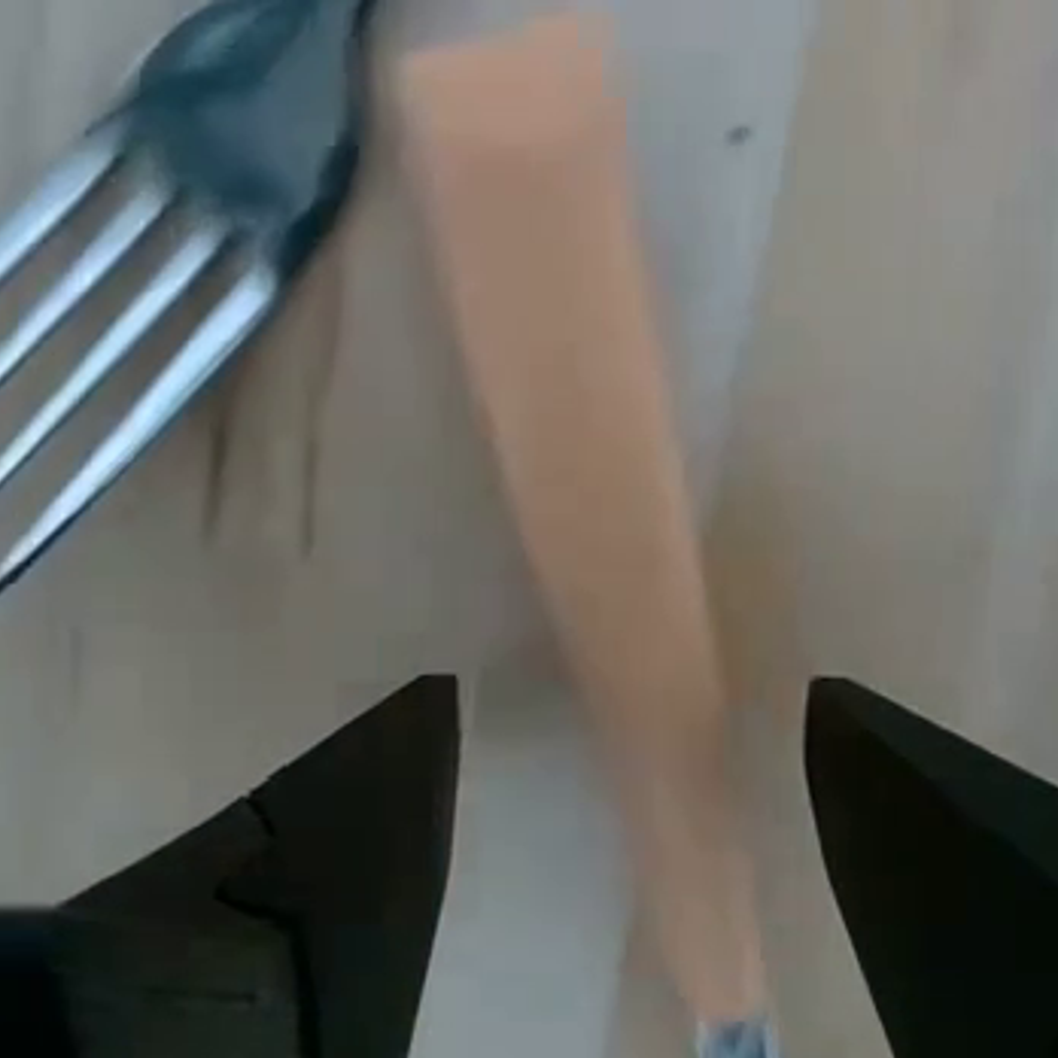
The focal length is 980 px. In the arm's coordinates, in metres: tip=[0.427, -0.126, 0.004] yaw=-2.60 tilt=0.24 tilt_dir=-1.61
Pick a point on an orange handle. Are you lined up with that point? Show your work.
Orange handle: pixel (576, 487)
Where the gripper would land: (608, 693)
Offset right in the picture ≈ -0.004 m
Offset up in the picture ≈ 0.025 m
Picture right, in the arm's axes = (cos(yaw), sin(yaw)) = (cos(-2.60), sin(-2.60)) = (-0.857, -0.516)
Picture up, in the arm's axes = (-sin(yaw), cos(yaw)) = (0.516, -0.857)
Move = offset right × picture right + offset up × picture up = -0.004 × (-0.857, -0.516) + 0.025 × (0.516, -0.857) = (0.016, -0.019) m
New position = tip + move = (0.427, -0.126) + (0.016, -0.019) = (0.443, -0.145) m
Length of the move = √(0.016² + (-0.019)²) = 0.025 m
Lined up (within 0.02 m)? 0.025 ≥ 0.02, so no
